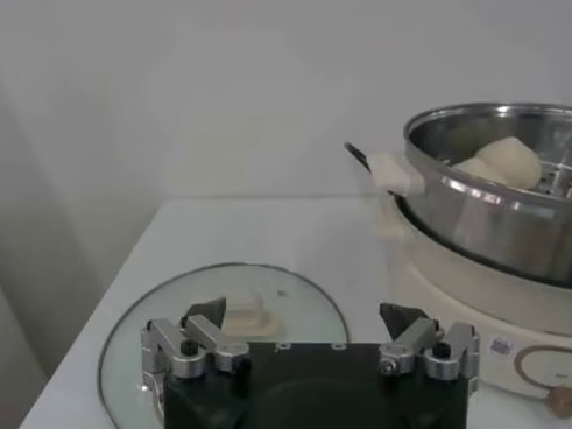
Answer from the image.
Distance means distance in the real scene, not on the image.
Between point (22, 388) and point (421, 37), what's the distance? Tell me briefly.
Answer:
Somewhere around 96.4 cm.
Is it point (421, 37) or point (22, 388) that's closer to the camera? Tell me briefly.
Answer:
Pretty sure it's point (421, 37).
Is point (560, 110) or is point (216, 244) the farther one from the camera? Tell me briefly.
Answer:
Point (216, 244) is further.
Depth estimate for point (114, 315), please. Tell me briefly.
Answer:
Around 49.2 cm.
